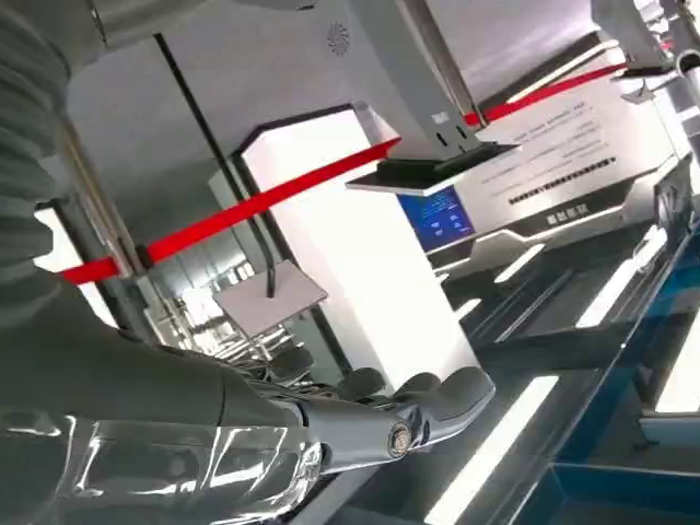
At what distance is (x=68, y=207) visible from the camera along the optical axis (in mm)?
2944

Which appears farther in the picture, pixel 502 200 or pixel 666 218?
pixel 502 200

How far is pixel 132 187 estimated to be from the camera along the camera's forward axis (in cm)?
330.1

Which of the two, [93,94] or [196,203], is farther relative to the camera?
[196,203]

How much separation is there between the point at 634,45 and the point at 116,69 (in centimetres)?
272.4

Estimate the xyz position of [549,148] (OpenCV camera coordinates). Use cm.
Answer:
(264.3, -151.3, 612.6)

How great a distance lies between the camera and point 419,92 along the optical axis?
1.337 meters

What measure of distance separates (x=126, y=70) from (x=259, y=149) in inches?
59.81

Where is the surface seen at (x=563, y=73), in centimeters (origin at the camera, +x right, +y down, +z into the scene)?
(264.9, -233.7, 571.4)

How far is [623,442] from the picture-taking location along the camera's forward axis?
233.9 centimetres

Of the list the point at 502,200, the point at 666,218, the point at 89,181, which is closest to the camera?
the point at 89,181

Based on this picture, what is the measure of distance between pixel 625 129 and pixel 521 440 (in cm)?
447.0

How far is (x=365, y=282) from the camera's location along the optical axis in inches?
136.46

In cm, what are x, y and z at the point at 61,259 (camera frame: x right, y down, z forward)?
(-170.9, -1.6, 287.5)

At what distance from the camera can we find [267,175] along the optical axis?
11.593 feet

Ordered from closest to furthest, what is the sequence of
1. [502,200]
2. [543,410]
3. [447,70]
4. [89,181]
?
[89,181], [447,70], [543,410], [502,200]

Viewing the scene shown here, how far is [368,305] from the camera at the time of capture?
11.236 feet

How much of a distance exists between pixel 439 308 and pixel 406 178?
103.70 inches

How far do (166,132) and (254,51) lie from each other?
2.493ft

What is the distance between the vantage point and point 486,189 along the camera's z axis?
6870mm

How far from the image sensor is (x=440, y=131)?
4.350 feet

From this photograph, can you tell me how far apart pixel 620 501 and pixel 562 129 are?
16.579ft
